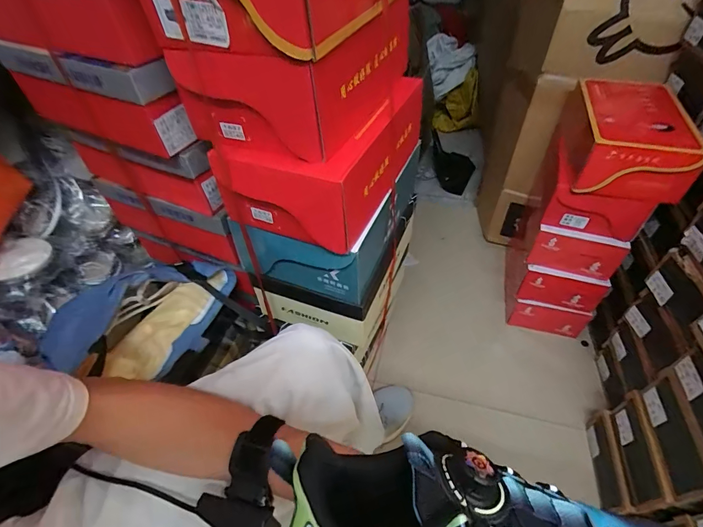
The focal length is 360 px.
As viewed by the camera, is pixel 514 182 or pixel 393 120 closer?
pixel 393 120

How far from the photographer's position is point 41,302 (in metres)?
0.694

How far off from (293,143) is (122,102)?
22.2 cm

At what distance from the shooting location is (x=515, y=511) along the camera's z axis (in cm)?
20.4

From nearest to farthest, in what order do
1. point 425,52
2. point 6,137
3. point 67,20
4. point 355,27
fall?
point 355,27
point 67,20
point 6,137
point 425,52

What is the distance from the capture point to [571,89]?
90.3 centimetres

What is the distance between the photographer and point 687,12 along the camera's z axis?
2.541 feet

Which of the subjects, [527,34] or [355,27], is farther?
[527,34]

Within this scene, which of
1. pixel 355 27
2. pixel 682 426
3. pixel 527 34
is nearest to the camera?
pixel 355 27

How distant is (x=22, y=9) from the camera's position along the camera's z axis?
45.3 cm

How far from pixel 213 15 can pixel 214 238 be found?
35.9 centimetres

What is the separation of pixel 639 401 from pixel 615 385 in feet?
0.661

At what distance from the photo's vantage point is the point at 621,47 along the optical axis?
2.710 feet

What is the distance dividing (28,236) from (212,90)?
1.824 ft

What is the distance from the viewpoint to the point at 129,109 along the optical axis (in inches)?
17.96

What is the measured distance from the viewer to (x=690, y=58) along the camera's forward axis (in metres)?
0.786

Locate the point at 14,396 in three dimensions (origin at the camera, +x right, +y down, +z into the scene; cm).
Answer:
(-24.2, 9.5, 26.1)

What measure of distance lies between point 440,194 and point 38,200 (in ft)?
4.332

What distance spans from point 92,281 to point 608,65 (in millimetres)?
1251

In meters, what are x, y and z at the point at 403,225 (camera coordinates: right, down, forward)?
(0.102, -0.075, 0.709)

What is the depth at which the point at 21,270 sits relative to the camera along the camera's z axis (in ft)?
2.137

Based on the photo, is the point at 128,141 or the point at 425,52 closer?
the point at 128,141

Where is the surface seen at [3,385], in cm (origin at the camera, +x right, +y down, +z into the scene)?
(-24.9, 8.7, 26.0)
